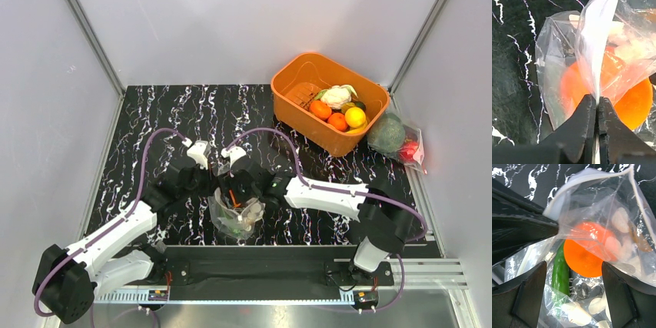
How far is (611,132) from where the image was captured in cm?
9.8

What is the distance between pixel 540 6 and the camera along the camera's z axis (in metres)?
0.259

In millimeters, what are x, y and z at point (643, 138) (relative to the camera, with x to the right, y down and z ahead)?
(72, 58, 283)

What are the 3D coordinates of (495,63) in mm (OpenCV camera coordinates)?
(-69, -16, 249)

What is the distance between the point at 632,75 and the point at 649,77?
0.75 inches

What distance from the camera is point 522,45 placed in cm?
25.5

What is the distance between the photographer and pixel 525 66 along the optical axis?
0.838ft

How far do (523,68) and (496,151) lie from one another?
0.222 meters

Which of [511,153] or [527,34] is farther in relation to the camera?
[527,34]

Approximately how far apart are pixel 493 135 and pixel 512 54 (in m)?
0.072

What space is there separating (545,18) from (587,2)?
1.77 inches

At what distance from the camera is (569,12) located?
0.869ft

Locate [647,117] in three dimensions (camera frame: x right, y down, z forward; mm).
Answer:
(77, 37, 284)

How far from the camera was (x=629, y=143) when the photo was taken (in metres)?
0.087

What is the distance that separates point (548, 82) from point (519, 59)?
0.034 meters

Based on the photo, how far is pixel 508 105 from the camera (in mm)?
252

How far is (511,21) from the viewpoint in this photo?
25.3 centimetres

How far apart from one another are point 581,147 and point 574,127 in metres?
0.020

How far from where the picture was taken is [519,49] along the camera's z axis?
25.4cm

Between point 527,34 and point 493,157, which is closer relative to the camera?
point 493,157
